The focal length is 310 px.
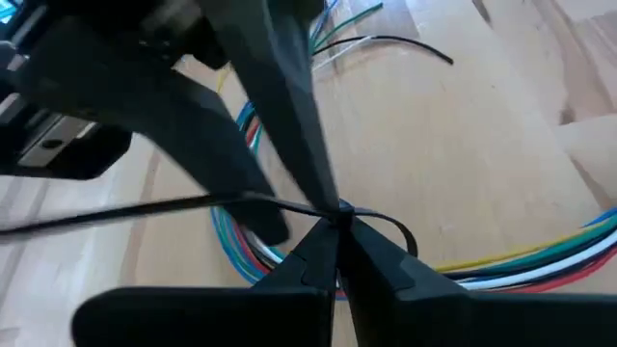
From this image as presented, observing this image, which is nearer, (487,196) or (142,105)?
(142,105)

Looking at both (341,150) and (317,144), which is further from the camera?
(341,150)

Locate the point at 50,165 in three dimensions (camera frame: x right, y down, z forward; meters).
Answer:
(-0.106, -0.005, 0.126)

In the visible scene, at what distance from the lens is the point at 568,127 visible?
0.157 m

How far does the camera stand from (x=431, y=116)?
185mm

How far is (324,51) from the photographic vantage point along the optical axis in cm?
24.1

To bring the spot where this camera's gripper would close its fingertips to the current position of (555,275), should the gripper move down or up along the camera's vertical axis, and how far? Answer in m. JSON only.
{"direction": "down", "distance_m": 0.022}

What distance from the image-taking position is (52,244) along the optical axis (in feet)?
0.769

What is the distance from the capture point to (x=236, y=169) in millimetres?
78

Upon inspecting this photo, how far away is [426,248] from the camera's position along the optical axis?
0.151 metres

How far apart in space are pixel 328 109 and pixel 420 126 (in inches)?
2.45

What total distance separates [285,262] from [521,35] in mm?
213

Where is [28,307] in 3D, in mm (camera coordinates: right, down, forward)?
(-194, 90, 212)

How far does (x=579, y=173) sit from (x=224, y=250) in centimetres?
18.9

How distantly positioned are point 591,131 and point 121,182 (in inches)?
11.87

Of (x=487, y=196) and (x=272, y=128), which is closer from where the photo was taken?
(x=272, y=128)

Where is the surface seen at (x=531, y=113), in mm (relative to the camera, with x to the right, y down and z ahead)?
(119, -34, 167)

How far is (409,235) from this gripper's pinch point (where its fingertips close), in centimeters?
6.2

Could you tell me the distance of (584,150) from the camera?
14.9cm

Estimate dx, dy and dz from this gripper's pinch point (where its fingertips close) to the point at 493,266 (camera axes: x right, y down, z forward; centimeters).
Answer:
(7.1, 2.1, 2.8)

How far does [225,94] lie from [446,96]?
0.548 ft

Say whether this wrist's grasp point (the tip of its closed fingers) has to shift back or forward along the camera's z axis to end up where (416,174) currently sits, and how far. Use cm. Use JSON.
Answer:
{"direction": "forward", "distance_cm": 6.1}

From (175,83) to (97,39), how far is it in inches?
0.81

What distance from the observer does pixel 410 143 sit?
181 mm

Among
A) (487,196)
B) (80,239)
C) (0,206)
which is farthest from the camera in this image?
(0,206)

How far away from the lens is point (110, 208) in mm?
233

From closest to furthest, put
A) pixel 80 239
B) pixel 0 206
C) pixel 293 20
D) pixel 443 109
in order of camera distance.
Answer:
1. pixel 293 20
2. pixel 443 109
3. pixel 80 239
4. pixel 0 206
